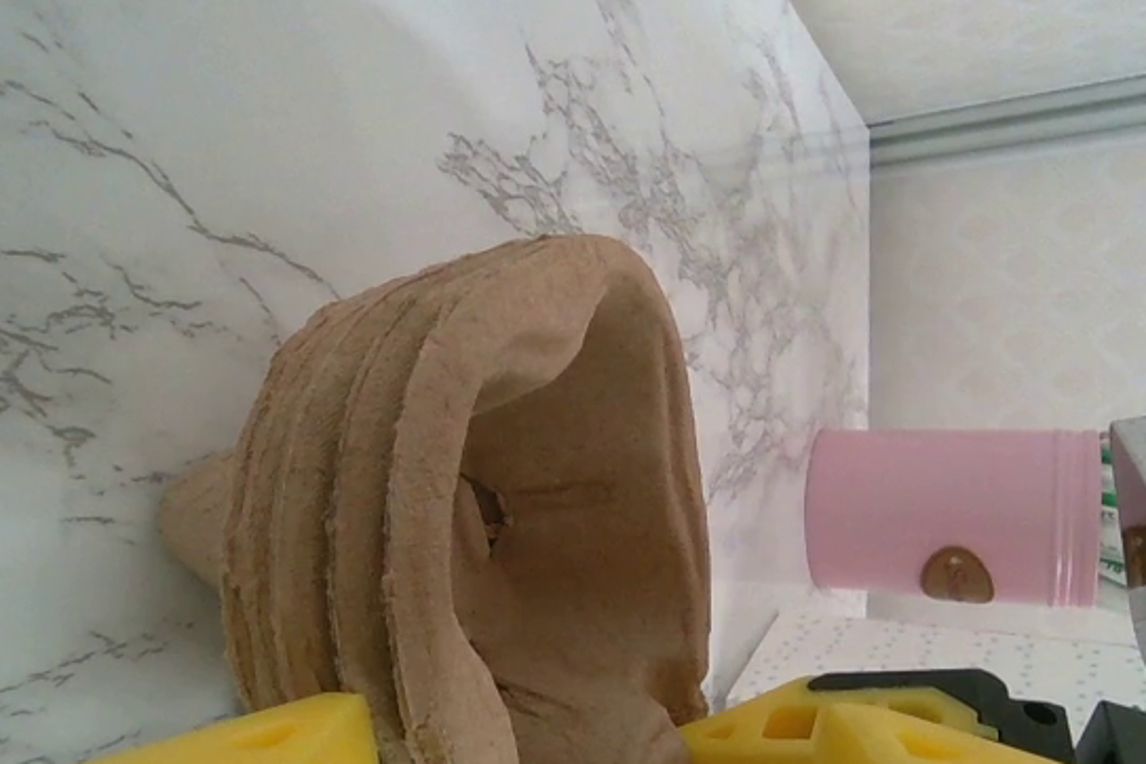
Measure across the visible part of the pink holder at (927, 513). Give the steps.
Physical span ≈ 9.9 cm
Opposite edges: (953, 431), (953, 598)
Span in the image = 598 - 431 = 167 px
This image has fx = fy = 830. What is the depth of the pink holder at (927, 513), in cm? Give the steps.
Depth = focal length · physical span / span in the image = 830 · 9.9 / 167 = 49.2 cm
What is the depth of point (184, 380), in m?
0.138
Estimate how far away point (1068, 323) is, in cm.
67.6
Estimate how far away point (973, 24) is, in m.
0.534
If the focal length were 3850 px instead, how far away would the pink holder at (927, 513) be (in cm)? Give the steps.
Depth = focal length · physical span / span in the image = 3850 · 9.9 / 167 = 228.2 cm
